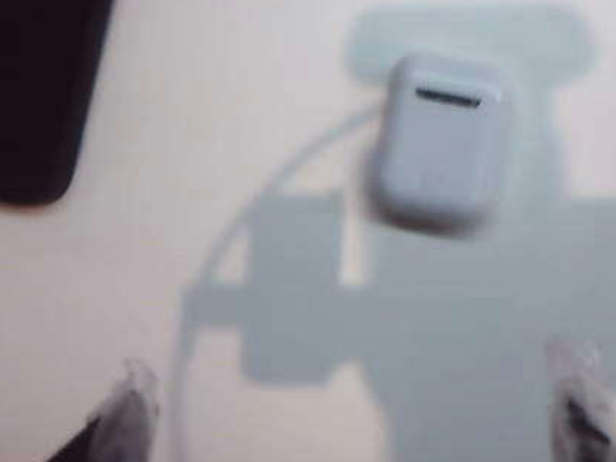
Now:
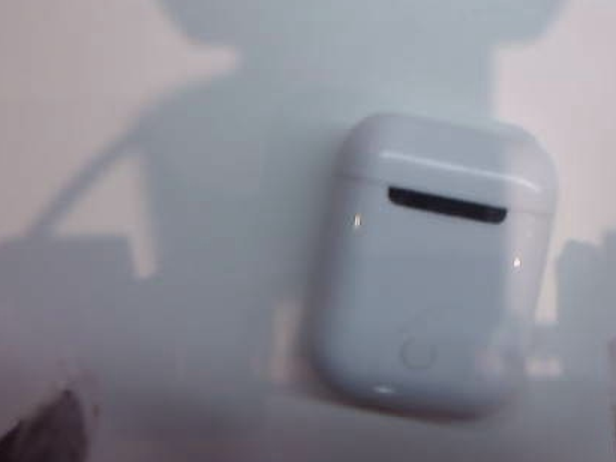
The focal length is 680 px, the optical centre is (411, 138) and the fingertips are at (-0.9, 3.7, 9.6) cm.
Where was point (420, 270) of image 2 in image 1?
[432, 134]
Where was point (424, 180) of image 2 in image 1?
[435, 84]
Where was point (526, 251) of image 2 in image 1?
[491, 124]
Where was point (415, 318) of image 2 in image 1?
[429, 161]
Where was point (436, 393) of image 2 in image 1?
[441, 204]
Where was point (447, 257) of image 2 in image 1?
[447, 126]
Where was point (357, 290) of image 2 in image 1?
[399, 145]
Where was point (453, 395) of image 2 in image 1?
[451, 207]
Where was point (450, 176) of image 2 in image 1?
[449, 82]
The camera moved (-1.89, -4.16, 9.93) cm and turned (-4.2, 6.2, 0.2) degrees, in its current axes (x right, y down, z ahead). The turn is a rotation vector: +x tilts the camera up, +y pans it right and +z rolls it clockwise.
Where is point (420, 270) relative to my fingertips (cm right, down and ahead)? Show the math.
In image 1: (432, 134)
Lens distortion: small
With the camera's turn undone = (432, 134) rotated by (4.2, -6.2, -0.2) degrees = (358, 84)
Shift in y = 84 - 270 = -186 px
Pixels from centre = 84 - 138 = -54 px
Depth = (focal length * move down - pixels from centre * move ahead) / shift = (680 * (-4.16) - (-54) * 9.93) / (-186) = (-2828.8 - (-536.22)) / (-186) = -2292.58 / (-186) = 12.3 cm
Right of the camera = (x - centre x) * depth / focal length = (420 - 411) * 12.3 / 680 = 0.2 cm
Down from the camera = (y - centre y) * depth / focal length = (270 - 138) * 12.3 / 680 = 2.4 cm
From the fingertips = (right, down, depth) - fingertips = (0.2, 2.4, 12.3) - (-0.9, 3.7, 9.6) = (1.1, -1.3, 2.7) cm
Between the fingers? no
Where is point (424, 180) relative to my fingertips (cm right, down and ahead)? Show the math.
In image 1: (435, 84)
Lens distortion: small
With the camera's turn undone = (435, 84) rotated by (4.2, -6.2, -0.2) degrees = (361, 33)
Shift in y = 33 - 180 = -147 px
Pixels from centre = 33 - 138 = -105 px
Depth = (focal length * move down - pixels from centre * move ahead) / shift = (680 * (-4.16) - (-105) * 9.93) / (-147) = (-2828.8 - (-1042.65)) / (-147) = -1786.15 / (-147) = 12.2 cm
Right of the camera = (x - centre x) * depth / focal length = (424 - 411) * 12.2 / 680 = 0.2 cm
Down from the camera = (y - centre y) * depth / focal length = (180 - 138) * 12.2 / 680 = 0.8 cm
From the fingertips = (right, down, depth) - fingertips = (0.2, 0.8, 12.2) - (-0.9, 3.7, 9.6) = (1.1, -2.9, 2.6) cm
Between the fingers? no
